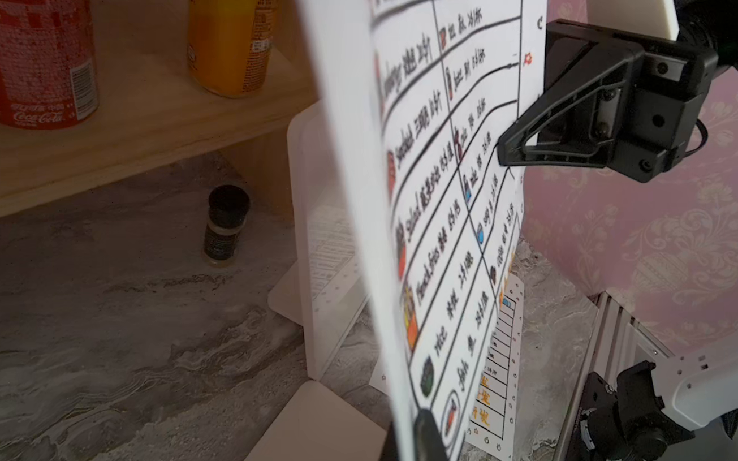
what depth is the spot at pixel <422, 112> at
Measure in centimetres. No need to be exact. 10 cm
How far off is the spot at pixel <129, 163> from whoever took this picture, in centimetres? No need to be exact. 29 cm
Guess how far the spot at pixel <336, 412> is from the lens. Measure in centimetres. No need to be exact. 44 cm
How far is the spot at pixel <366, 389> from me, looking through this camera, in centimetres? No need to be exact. 48 cm
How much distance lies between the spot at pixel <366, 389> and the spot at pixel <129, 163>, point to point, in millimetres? 339 mm
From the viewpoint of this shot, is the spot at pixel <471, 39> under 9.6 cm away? no
